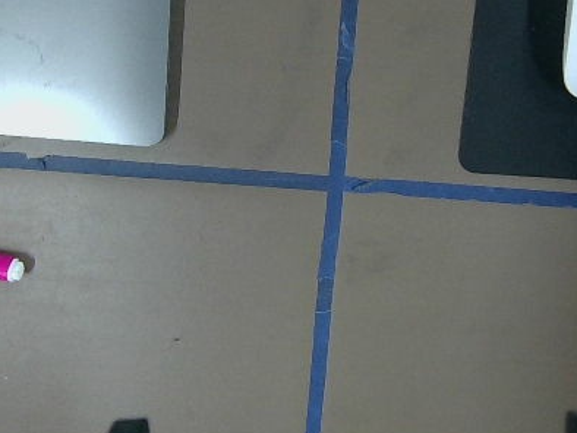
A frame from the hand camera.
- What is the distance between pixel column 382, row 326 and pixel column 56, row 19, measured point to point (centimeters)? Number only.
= 27.4
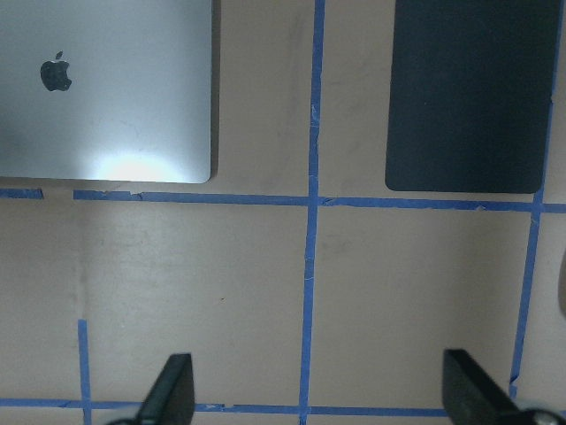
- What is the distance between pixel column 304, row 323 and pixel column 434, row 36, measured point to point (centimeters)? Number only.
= 32.4
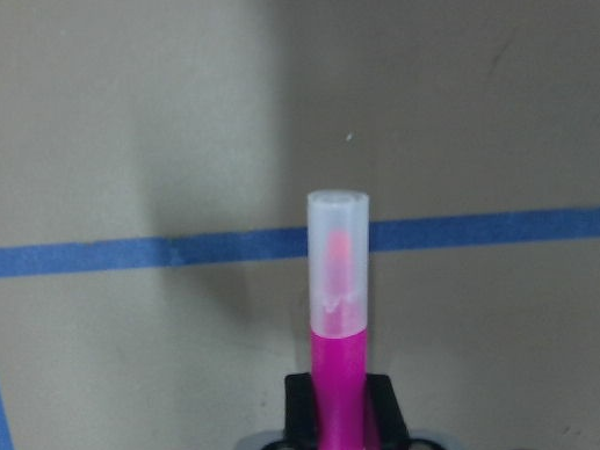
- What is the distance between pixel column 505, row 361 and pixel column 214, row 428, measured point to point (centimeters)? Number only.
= 10.2
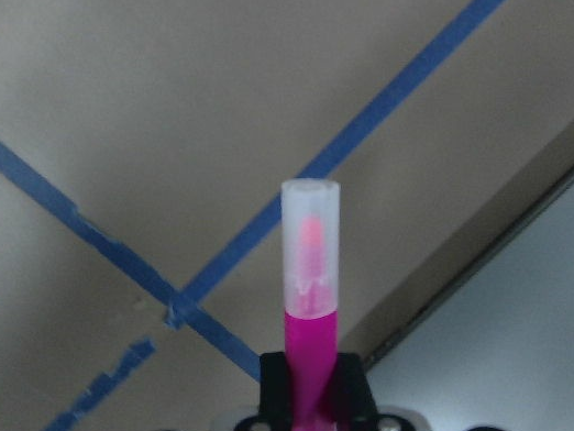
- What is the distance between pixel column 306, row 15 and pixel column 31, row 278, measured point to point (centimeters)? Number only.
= 16.1
